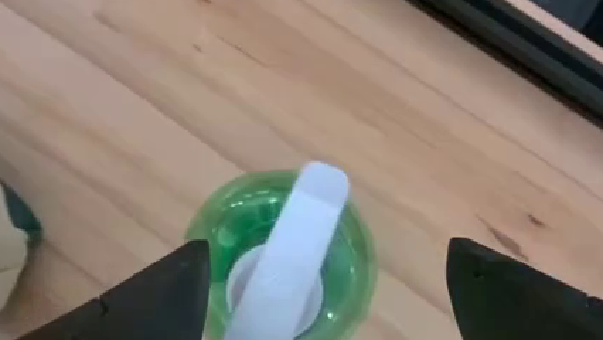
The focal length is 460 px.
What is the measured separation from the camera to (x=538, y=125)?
259mm

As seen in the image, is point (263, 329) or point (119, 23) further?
point (119, 23)

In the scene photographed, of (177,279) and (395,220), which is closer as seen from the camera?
(177,279)

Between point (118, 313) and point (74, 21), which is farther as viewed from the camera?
point (74, 21)

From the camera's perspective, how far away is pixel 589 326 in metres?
0.066

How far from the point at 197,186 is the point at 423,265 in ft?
0.426

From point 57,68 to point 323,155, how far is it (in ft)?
0.512

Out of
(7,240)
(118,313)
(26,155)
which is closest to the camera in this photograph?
(118,313)

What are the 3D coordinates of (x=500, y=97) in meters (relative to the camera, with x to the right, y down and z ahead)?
(0.111, -0.041, 0.260)

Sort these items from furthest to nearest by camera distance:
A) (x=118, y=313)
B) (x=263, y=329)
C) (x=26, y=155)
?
(x=26, y=155) → (x=263, y=329) → (x=118, y=313)

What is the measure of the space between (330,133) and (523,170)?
10.8 centimetres

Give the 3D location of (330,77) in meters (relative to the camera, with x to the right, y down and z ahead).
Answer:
(0.016, -0.052, 0.257)

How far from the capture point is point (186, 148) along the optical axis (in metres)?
0.250

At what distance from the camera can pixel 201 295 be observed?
0.314ft

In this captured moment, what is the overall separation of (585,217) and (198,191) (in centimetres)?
21.2

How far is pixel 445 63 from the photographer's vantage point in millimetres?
261

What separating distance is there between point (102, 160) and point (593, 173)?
0.271 m

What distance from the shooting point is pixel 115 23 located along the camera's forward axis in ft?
0.840

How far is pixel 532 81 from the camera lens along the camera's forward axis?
25.9 cm

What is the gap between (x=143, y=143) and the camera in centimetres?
24.9

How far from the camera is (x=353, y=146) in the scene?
253 millimetres

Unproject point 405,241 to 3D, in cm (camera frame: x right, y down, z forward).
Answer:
(5.6, 3.9, 24.9)

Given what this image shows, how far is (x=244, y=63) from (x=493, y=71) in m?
0.140
